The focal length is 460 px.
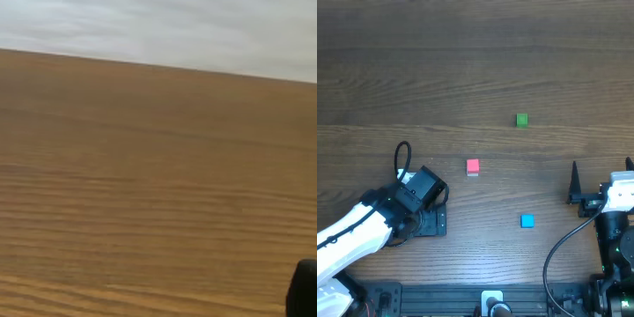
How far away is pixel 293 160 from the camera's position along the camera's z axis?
0.50 m

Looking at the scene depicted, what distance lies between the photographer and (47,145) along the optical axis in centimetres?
42.9

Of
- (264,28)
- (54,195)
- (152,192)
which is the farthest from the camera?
(264,28)

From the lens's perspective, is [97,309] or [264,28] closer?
[97,309]

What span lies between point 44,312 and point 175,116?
0.29 metres

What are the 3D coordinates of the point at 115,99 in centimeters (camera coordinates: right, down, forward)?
(-5.1, -6.8, 53.2)

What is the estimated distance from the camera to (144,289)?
31.6 centimetres

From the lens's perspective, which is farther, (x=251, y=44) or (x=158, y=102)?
(x=251, y=44)

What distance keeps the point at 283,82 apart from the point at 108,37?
9.49 inches

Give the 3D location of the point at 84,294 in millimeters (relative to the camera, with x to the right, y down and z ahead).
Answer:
(-48, 89, 301)

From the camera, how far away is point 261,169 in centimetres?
46.9

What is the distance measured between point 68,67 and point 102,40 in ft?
0.20

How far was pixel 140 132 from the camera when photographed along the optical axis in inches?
18.95

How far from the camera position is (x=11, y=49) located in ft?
1.95

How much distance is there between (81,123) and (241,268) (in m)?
0.22

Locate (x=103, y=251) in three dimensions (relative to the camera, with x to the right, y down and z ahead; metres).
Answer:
(-0.040, 0.068, 0.336)

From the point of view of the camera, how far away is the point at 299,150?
1.687 feet

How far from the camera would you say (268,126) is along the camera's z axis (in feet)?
1.79

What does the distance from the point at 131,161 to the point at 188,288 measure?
147mm

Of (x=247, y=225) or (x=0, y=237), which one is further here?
(x=247, y=225)

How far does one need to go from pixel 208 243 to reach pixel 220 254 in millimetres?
13

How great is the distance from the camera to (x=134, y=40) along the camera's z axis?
60.9cm

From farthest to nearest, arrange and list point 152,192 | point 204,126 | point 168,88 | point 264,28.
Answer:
point 264,28 > point 168,88 > point 204,126 > point 152,192
